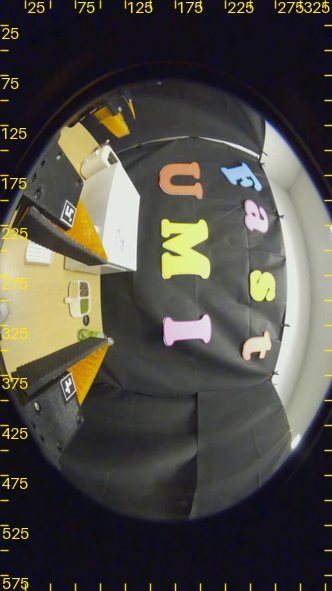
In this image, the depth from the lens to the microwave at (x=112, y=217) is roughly 17.4 inches.
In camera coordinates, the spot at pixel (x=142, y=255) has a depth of 33.9 inches.
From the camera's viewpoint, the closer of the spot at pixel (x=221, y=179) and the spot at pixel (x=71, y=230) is the spot at pixel (x=71, y=230).
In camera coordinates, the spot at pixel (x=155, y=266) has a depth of 33.7 inches.
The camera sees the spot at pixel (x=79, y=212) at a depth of 3.1 inches.
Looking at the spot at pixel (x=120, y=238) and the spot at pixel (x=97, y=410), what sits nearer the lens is the spot at pixel (x=120, y=238).
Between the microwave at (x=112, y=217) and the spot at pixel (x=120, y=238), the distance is 3.8 inches.
